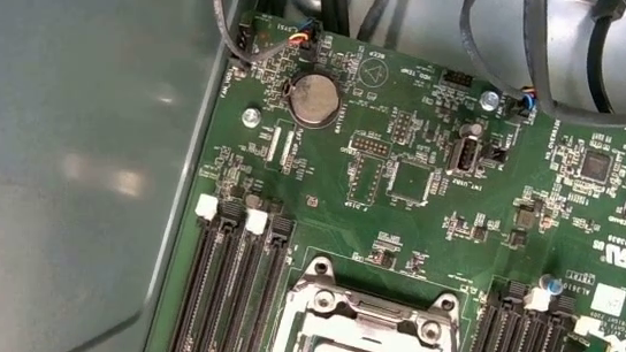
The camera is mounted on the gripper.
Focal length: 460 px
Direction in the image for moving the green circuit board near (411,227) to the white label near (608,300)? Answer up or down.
Down.
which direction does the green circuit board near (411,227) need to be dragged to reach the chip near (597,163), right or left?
Right.
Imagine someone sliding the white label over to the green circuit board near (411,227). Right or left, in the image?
Left.
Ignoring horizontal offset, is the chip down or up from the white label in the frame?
Up.
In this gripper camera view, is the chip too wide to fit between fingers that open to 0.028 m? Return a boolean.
False
